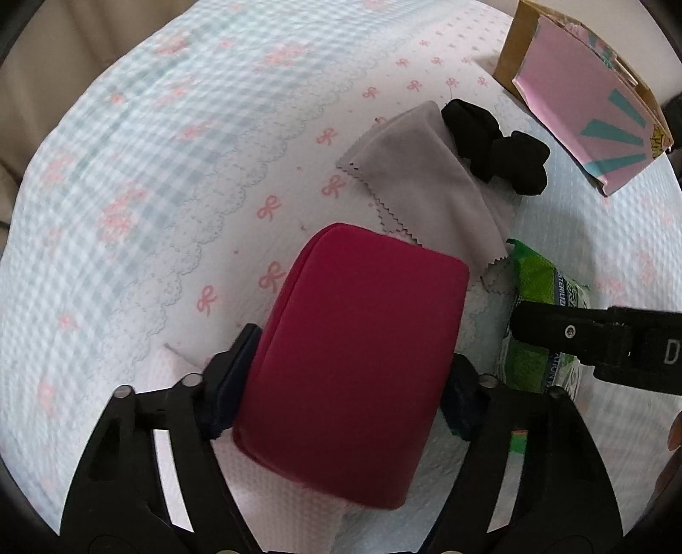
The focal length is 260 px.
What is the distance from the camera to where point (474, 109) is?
13.3 cm

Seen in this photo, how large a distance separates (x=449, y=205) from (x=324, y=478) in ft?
0.468

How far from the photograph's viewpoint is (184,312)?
125 millimetres

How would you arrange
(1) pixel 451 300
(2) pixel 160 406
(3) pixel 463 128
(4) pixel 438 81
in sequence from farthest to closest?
(4) pixel 438 81
(3) pixel 463 128
(1) pixel 451 300
(2) pixel 160 406

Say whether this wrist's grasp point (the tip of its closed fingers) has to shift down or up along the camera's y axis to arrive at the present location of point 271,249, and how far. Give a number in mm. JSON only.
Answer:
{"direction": "up", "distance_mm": 42}

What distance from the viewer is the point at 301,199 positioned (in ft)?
0.472

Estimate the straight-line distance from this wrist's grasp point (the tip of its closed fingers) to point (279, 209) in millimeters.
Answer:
74

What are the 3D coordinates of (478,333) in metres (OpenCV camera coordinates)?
(0.069, 0.035, 0.116)

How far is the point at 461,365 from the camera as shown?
86 millimetres

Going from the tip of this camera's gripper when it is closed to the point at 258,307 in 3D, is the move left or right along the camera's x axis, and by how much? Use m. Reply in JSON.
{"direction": "left", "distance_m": 0.040}

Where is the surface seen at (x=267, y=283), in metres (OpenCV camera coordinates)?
(-0.036, 0.010, 0.130)

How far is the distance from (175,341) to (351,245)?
108mm

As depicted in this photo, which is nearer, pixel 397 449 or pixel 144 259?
pixel 397 449

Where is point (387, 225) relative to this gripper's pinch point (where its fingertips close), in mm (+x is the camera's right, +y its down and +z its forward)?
(26, -55, 6)

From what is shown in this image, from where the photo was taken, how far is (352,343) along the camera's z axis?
0.086 metres

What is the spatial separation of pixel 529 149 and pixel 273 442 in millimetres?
206

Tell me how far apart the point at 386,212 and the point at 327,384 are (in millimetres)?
94

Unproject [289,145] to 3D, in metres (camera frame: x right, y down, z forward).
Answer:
(-0.033, -0.077, 0.157)

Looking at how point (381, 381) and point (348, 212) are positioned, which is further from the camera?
point (348, 212)

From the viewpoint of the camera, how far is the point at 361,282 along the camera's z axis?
0.095 m

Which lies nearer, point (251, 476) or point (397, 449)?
point (397, 449)

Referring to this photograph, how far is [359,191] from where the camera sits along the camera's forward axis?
0.472 feet

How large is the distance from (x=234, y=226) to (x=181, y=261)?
0.127 feet

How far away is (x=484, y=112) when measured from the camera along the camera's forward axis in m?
0.131

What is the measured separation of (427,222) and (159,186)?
18.2 cm

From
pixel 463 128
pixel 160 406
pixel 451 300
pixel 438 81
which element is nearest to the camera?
pixel 160 406

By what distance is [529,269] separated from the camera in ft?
0.354
